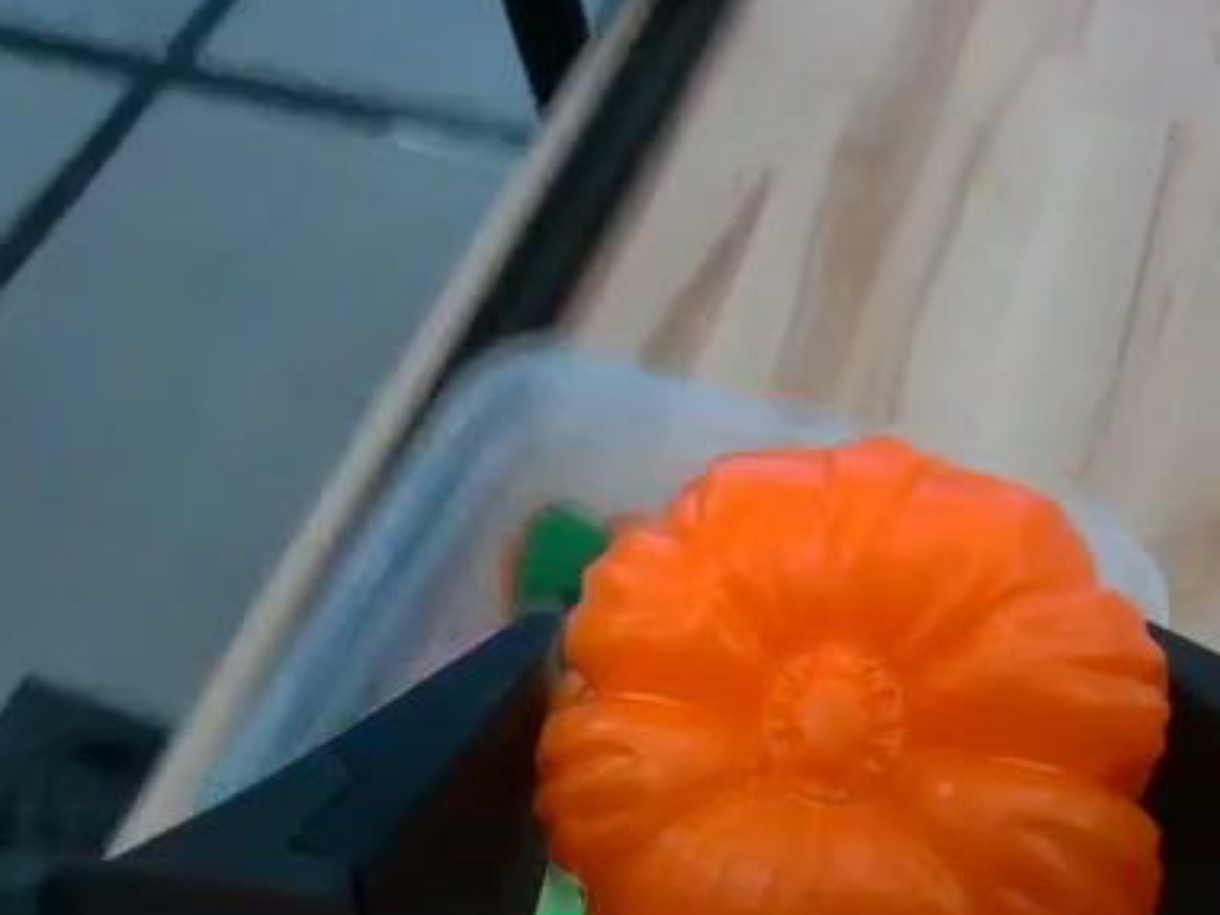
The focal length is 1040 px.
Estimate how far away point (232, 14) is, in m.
1.885
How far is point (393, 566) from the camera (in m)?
0.244
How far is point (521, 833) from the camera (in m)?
0.088
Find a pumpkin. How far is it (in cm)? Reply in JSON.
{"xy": [852, 733], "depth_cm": 7.3}
